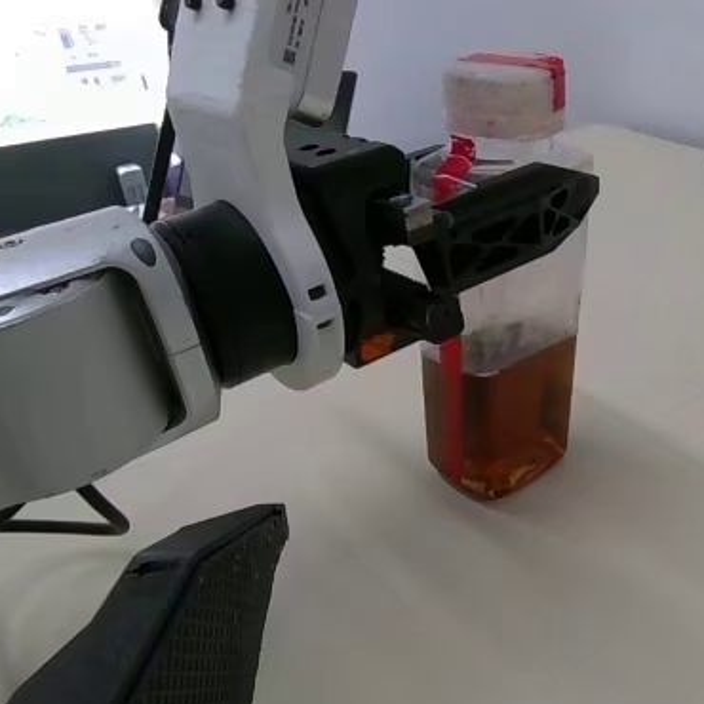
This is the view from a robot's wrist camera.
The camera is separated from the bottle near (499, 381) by 0.278 m.
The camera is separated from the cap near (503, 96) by 0.217 m.
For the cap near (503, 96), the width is 0.023 m.
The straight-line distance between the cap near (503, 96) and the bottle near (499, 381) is 0.098 m.
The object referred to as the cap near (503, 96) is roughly 0.036 m long.
